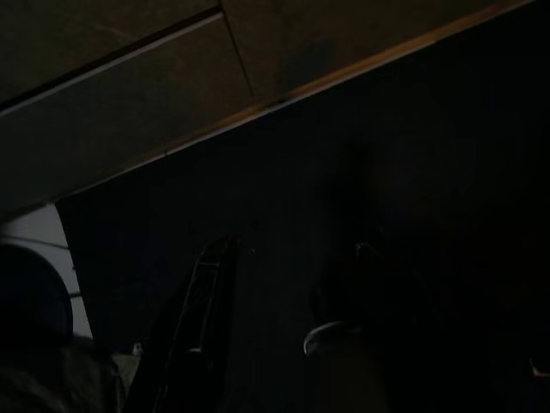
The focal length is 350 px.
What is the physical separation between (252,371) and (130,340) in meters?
0.25

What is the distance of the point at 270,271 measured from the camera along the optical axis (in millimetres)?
673

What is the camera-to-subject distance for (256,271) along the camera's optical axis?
0.68 metres

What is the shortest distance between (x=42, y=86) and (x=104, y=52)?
0.09 meters

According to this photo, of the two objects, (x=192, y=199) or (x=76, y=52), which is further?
(x=192, y=199)

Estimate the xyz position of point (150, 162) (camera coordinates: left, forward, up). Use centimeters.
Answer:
(26.0, 71.8, 8.8)

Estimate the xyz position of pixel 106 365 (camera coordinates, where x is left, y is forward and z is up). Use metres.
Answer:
(0.327, 0.663, -0.304)

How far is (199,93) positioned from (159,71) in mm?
89

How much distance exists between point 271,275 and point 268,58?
38.6cm

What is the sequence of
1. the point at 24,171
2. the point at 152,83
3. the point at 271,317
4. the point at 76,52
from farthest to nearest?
the point at 271,317
the point at 24,171
the point at 152,83
the point at 76,52

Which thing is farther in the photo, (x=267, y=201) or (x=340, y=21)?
(x=267, y=201)

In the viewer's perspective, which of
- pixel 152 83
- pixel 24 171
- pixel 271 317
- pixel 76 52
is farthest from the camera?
pixel 271 317

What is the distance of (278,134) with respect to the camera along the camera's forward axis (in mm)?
700

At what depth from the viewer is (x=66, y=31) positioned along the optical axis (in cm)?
32.6

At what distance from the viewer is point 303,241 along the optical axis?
0.67m

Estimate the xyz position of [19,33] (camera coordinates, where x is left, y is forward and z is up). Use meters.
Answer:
(0.231, 0.313, 0.153)

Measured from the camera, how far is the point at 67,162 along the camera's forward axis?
56.1 centimetres

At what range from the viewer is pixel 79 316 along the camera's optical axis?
70.9cm

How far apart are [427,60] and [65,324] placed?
894 millimetres

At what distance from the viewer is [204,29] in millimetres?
390

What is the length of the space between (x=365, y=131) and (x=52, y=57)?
52.0 centimetres

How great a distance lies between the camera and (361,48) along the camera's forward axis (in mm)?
571
